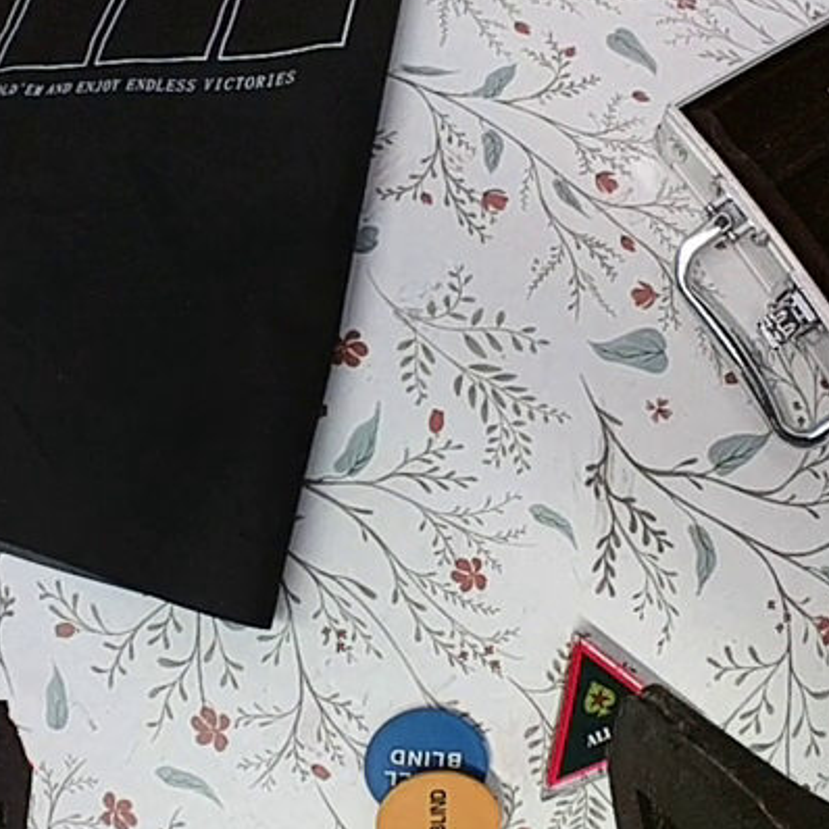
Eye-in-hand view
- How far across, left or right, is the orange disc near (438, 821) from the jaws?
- The side-to-side move that centers the gripper on the orange disc near (438, 821) is 4.8 centimeters right.
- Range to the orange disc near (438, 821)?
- Measured from the camera, the orange disc near (438, 821) is 23.4 centimeters away.
